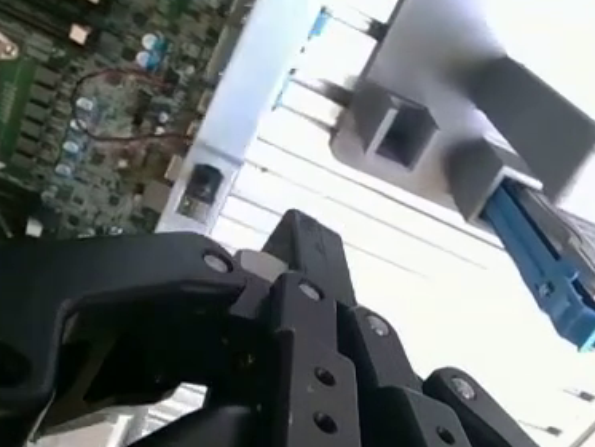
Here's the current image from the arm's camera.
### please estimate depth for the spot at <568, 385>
Around 46.5 centimeters.

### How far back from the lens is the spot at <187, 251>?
Around 10.9 centimeters.

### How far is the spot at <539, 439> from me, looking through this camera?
Around 49.0 centimeters.

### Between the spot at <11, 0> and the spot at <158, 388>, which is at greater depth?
The spot at <11, 0>.

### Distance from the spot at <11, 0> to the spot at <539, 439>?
Around 46.9 centimeters.

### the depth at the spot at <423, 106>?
Around 35.5 centimeters.

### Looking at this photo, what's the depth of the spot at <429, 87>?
Around 35.4 centimeters.

